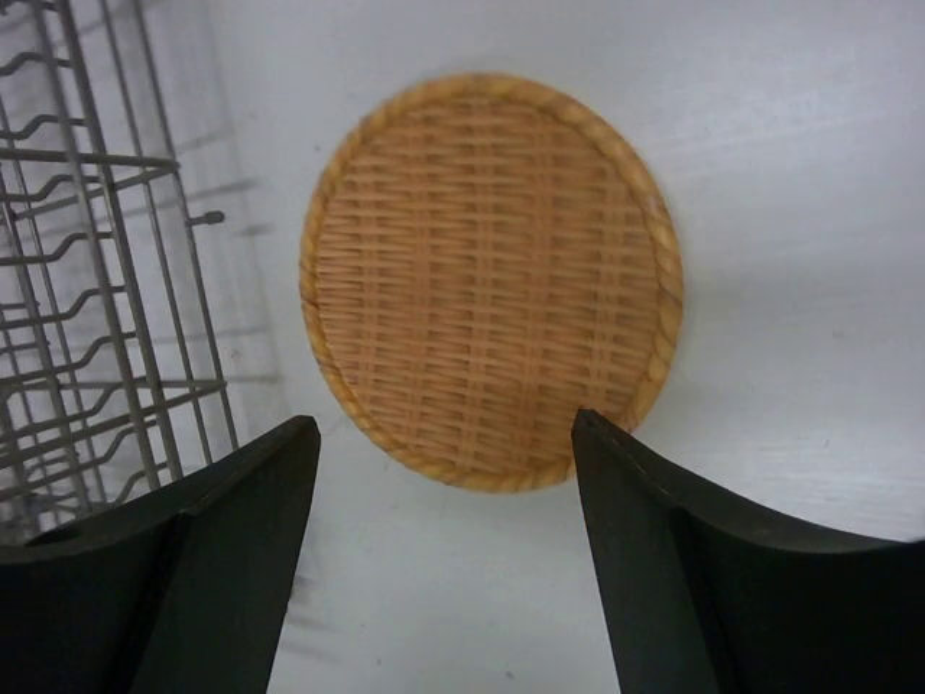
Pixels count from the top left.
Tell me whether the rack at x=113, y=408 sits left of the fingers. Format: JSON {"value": true}
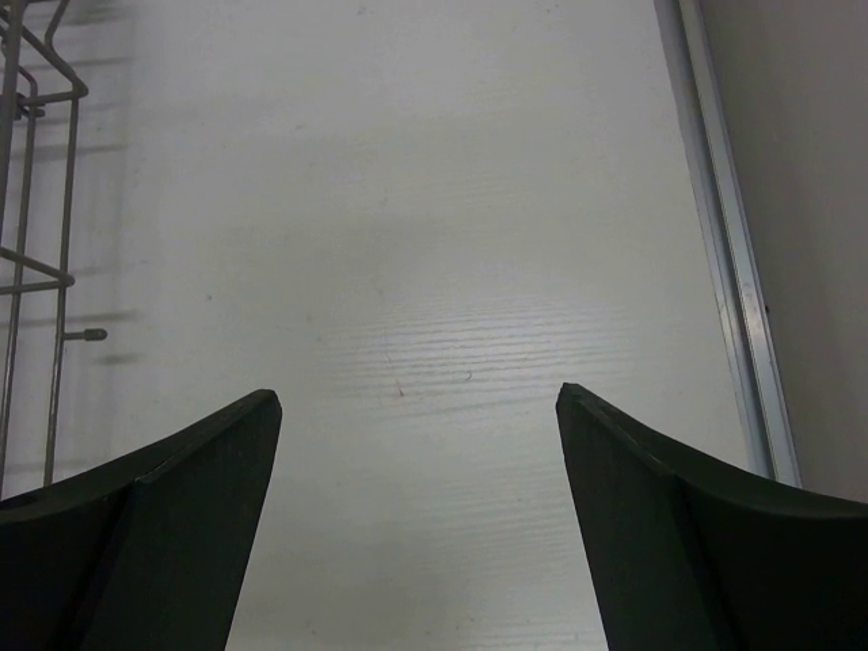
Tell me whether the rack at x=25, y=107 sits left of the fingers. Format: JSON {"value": true}
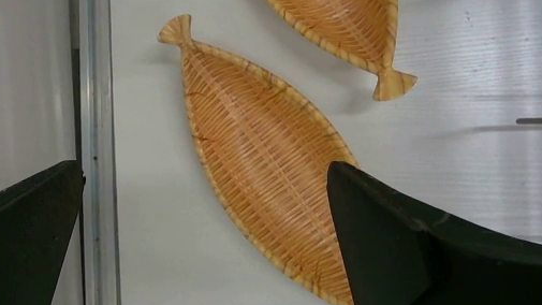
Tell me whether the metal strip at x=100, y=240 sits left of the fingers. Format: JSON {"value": true}
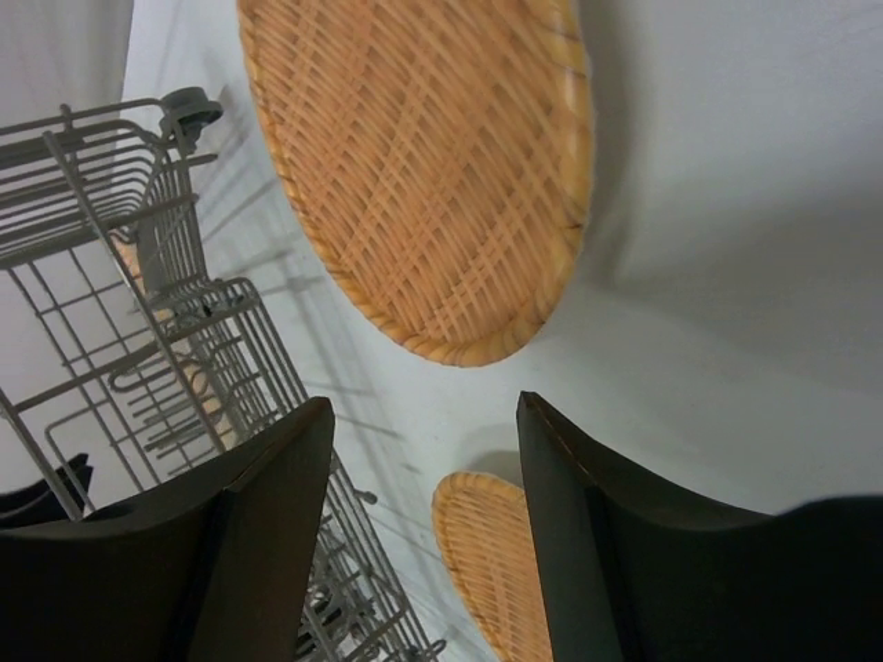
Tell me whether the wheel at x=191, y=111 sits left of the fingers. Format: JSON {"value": true}
